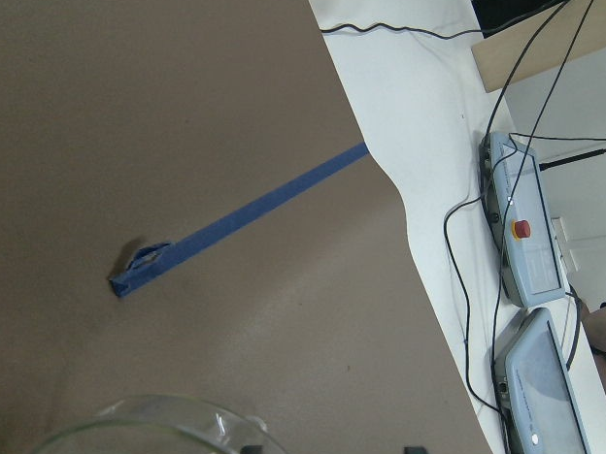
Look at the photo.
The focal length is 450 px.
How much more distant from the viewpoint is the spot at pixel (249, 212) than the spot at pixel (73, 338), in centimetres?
About 7.7 centimetres

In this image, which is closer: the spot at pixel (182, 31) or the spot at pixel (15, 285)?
The spot at pixel (15, 285)

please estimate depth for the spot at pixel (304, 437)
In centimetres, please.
About 25.6 centimetres

